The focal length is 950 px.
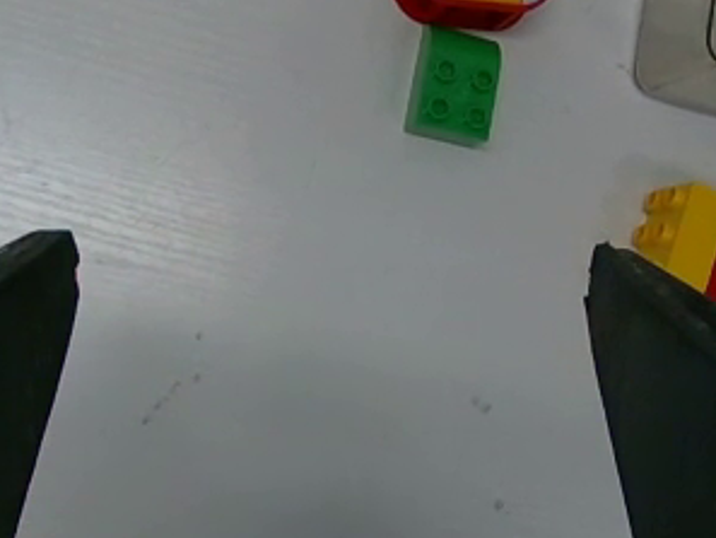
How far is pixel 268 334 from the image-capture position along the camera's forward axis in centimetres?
38.0

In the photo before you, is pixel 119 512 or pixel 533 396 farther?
pixel 533 396

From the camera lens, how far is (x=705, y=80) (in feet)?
1.24

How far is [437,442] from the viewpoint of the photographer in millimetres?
394

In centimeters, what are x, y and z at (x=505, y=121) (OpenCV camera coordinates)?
(6.3, -6.4, 40.3)

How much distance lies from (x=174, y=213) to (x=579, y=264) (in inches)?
6.77

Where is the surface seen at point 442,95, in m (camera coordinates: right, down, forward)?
(0.034, -0.070, 0.374)

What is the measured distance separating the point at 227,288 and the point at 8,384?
0.25 m

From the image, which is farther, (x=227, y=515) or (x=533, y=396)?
(x=533, y=396)

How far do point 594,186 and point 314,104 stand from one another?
0.418 ft

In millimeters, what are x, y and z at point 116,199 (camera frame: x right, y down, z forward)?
(-94, -28, 369)

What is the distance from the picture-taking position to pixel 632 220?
0.41m

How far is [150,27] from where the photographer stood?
0.37m

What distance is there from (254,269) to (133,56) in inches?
3.83

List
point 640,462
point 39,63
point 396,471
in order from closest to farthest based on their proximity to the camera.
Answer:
point 640,462 → point 39,63 → point 396,471

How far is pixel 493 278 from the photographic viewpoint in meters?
0.40

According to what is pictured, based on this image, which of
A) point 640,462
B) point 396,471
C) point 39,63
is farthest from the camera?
point 396,471

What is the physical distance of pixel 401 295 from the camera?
1.286 ft

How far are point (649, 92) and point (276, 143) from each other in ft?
0.55

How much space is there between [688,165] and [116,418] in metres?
0.27

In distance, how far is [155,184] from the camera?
0.37 meters

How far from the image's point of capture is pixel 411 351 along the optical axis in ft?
1.29
